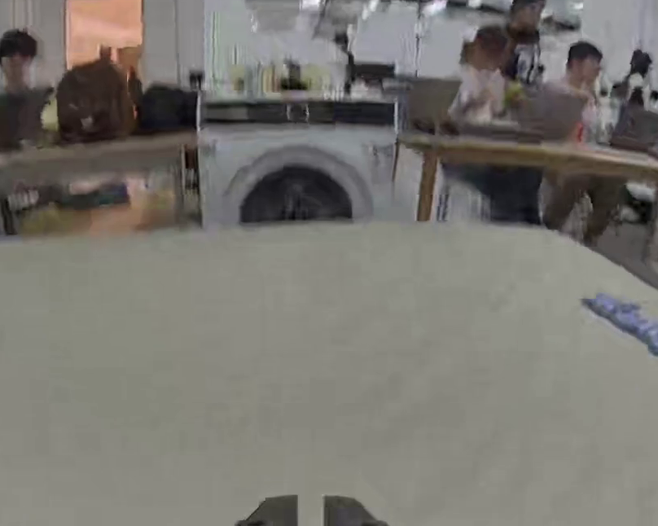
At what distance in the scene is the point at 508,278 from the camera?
0.742 meters

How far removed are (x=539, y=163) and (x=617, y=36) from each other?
5513 mm

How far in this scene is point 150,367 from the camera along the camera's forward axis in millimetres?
467

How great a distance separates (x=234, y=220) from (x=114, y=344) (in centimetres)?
92.2

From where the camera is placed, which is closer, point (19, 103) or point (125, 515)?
point (125, 515)

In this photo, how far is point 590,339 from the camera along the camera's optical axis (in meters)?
0.556

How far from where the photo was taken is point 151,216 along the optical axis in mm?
1622

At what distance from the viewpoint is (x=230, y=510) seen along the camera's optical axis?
11.81 inches

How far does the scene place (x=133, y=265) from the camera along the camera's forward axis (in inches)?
30.12

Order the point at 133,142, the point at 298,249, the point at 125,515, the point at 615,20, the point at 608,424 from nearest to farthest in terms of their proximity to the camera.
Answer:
the point at 125,515, the point at 608,424, the point at 298,249, the point at 133,142, the point at 615,20

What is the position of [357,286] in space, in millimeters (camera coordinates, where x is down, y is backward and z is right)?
(34, -688, 42)

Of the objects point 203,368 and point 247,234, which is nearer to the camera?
point 203,368

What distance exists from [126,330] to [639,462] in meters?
0.590

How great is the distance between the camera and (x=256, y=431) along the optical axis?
15.10 inches

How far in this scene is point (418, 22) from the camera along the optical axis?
23.573 ft

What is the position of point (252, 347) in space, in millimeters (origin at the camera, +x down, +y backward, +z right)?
(96, -517, -88)

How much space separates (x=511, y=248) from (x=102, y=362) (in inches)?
30.45

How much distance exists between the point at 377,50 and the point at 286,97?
22.192 feet

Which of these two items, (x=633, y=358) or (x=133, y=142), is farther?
(x=133, y=142)

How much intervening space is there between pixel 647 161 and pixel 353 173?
1129 millimetres

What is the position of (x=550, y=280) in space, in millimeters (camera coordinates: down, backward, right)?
(25, -743, 383)

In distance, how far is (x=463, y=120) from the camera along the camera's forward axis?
140.6cm

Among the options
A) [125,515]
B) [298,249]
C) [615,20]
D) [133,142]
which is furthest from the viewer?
[615,20]
